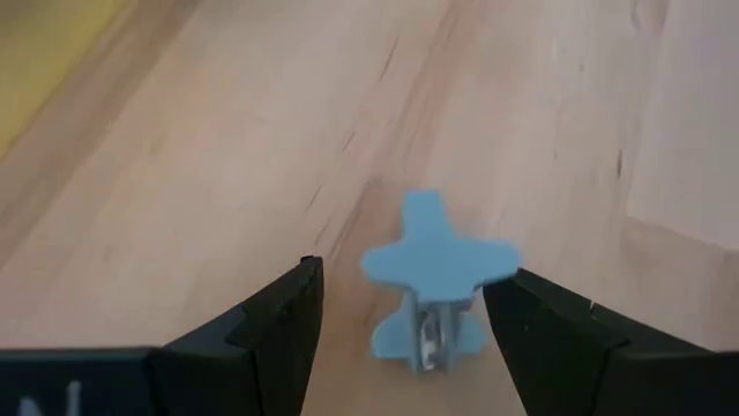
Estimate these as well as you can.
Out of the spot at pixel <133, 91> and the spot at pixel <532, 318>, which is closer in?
The spot at pixel <532, 318>
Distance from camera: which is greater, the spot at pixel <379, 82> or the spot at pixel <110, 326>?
The spot at pixel <379, 82>
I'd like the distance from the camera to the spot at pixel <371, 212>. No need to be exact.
Approximately 0.14 m
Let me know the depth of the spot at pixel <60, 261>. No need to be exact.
Approximately 0.14 m
